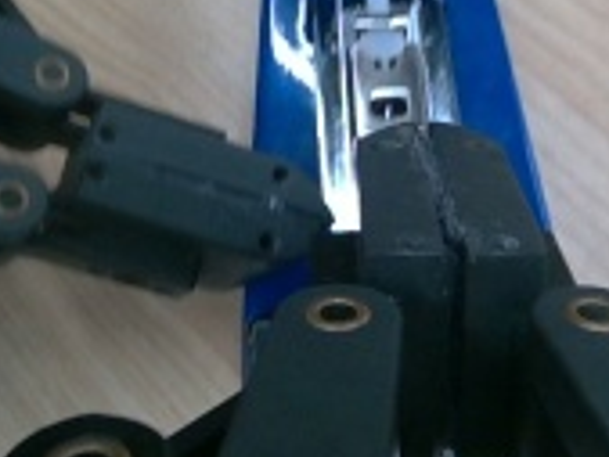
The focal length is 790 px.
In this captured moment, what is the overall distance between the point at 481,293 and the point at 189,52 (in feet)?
0.38

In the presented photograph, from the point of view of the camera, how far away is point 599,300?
7.3 centimetres

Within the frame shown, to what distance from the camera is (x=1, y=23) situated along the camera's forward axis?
4.28 inches

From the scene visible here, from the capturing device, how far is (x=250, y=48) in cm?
17.1

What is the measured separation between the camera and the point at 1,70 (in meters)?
0.11

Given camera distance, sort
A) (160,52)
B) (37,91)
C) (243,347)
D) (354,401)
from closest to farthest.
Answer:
(354,401) < (37,91) < (243,347) < (160,52)

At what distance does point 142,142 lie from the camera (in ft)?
0.37

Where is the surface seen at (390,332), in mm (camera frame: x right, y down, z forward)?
(8, 9, 68)

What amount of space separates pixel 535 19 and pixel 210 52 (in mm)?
72

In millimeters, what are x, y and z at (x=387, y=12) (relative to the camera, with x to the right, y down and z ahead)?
(13, -35, 123)

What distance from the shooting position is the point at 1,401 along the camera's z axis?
152 mm

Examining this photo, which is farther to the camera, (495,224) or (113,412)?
(113,412)

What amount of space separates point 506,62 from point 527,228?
0.08 m

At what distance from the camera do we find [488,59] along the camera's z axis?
151 millimetres

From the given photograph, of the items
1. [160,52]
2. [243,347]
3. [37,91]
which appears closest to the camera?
[37,91]

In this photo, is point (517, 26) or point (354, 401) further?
point (517, 26)

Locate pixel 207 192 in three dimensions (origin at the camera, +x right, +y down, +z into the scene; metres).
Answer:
(-0.014, -0.005, 0.115)

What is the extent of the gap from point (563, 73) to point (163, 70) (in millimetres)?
86

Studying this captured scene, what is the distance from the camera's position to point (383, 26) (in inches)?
4.67

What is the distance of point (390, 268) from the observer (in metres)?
0.08

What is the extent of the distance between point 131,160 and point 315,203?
2.7 cm

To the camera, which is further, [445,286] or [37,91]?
[37,91]

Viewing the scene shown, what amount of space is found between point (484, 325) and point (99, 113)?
0.208ft
